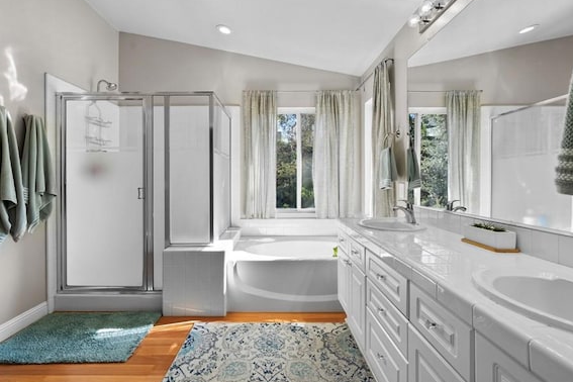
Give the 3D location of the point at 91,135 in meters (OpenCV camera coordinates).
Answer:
(-1.72, -0.49, 2.74)

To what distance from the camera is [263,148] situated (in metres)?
3.68

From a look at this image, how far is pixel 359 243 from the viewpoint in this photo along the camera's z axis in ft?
6.18

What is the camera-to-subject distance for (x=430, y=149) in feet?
6.97

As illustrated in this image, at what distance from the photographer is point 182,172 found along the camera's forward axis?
9.03 ft

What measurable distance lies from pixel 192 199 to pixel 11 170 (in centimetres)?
124

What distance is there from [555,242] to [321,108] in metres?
2.81

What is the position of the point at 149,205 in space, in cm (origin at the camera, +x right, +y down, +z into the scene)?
(-121, 13, 277)

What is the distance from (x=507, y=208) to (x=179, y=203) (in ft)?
7.59

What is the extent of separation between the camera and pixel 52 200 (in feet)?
7.96

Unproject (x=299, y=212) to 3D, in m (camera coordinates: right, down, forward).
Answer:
(0.15, 0.26, 3.87)

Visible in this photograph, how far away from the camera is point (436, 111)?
2.03 m

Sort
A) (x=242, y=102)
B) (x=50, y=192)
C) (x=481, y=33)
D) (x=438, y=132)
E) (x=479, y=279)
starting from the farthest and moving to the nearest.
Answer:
(x=242, y=102) → (x=50, y=192) → (x=438, y=132) → (x=481, y=33) → (x=479, y=279)

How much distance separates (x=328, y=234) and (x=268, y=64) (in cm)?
211

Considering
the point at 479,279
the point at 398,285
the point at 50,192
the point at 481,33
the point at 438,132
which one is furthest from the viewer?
the point at 50,192

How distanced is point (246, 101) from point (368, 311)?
8.88ft

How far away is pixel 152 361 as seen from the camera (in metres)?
2.00

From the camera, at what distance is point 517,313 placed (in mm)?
752

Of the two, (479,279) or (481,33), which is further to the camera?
(481,33)

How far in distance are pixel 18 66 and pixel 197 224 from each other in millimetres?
1758

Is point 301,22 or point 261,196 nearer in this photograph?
point 301,22

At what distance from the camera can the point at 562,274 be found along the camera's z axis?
1048 mm
